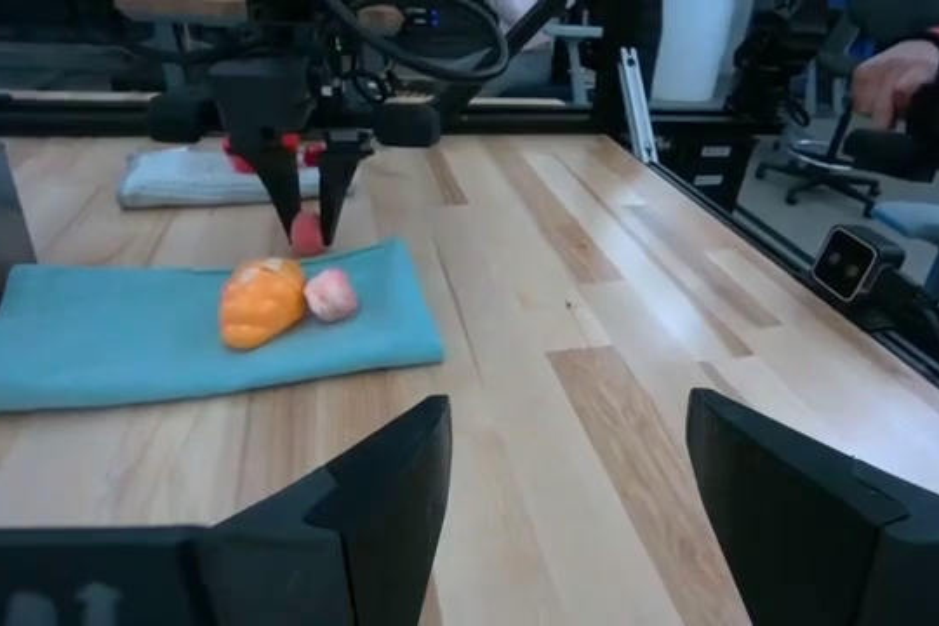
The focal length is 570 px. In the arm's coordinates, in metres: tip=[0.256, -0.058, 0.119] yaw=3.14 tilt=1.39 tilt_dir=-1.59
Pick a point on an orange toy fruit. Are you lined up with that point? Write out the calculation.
Orange toy fruit: at (263, 289)
Where the gripper would land, going straight down: below the picture
Error right in the picture ≈ -0.143 m
Error up in the picture ≈ 0.193 m
Picture right, in the arm's axes = (cos(yaw), sin(yaw)) = (cos(3.14), sin(3.14)) = (-1.000, 0.002)
Picture up, in the arm's axes = (-sin(yaw), cos(yaw)) = (-0.002, -1.000)
Move = error right × picture right + error up × picture up = -0.143 × (-1.000, 0.002) + 0.193 × (-0.002, -1.000) = (0.143, -0.193) m
Target = tip + move = (0.256, -0.058) + (0.143, -0.193) = (0.399, -0.251) m
Length of the move = √(0.143² + (-0.193)²) = 0.240 m
Lined up (within 0.02 m)? 0.240 ≥ 0.02, so no
